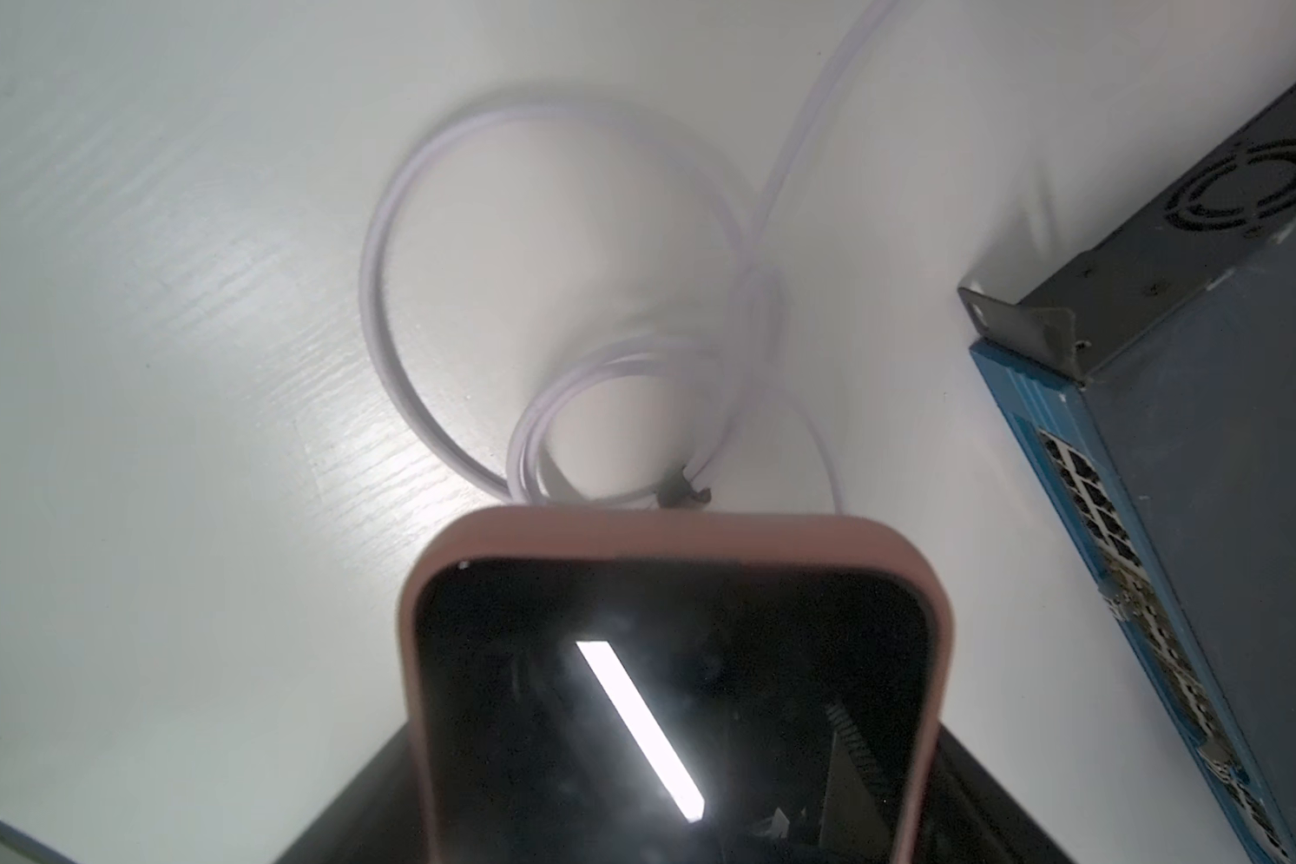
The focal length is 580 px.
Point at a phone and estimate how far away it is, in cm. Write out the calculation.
Position in the image: (676, 679)
Opposite edges: (410, 719), (937, 719)
Size in the image = 937 - 410 = 527 px
Real size ≈ 7.2 cm
Depth = focal length × real size / size in the image = 580 × 7.2 / 527 = 7.9 cm
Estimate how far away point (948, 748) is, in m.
0.083
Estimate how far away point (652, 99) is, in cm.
15.7
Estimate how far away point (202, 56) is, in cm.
14.0
